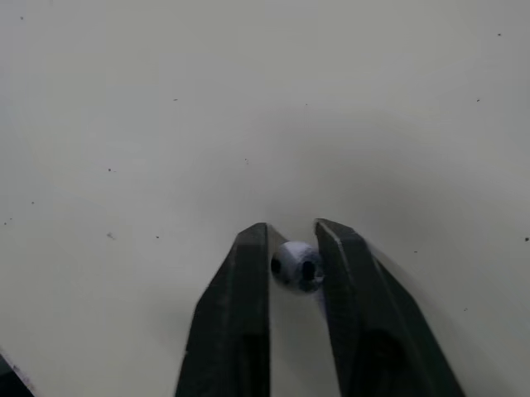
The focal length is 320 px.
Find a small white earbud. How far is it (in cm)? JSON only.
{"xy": [297, 266], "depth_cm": 8.5}
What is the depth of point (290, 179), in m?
0.109
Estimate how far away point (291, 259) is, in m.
0.087
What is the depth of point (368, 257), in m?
0.075
